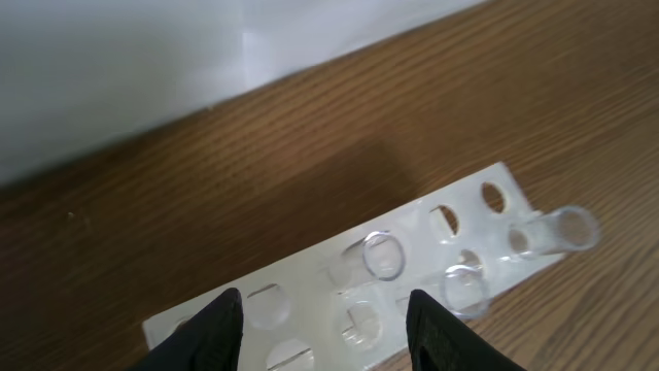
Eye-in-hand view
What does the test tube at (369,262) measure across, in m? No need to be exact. 0.02m
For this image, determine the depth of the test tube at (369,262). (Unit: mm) 148mm
